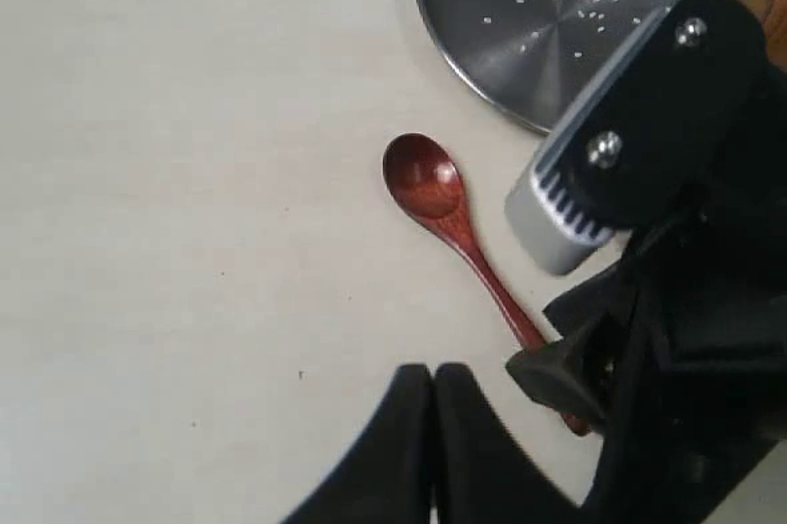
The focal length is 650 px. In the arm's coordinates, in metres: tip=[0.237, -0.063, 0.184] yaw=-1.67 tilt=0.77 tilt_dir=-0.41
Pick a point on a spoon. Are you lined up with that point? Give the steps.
Spoon: pixel (422, 176)
Where the gripper would land, going straight down: (303, 460)
Error right in the image ≈ 0.054 m
Error up in the image ≈ 0.148 m
Image right, in the arm's axes = (cos(yaw), sin(yaw)) = (cos(-1.67), sin(-1.67)) = (-0.099, -0.995)
Image up, in the arm's axes = (-sin(yaw), cos(yaw)) = (0.995, -0.099)
Move = error right · image right + error up · image up = 0.054 · (-0.099, -0.995) + 0.148 · (0.995, -0.099) = (0.142, -0.068) m
Goal = tip + move = (0.237, -0.063) + (0.142, -0.068) = (0.379, -0.131) m
Length of the move = √(0.142² + (-0.068)²) = 0.157 m
Lined up (within 0.02 m)? 0.157 ≥ 0.02, so no
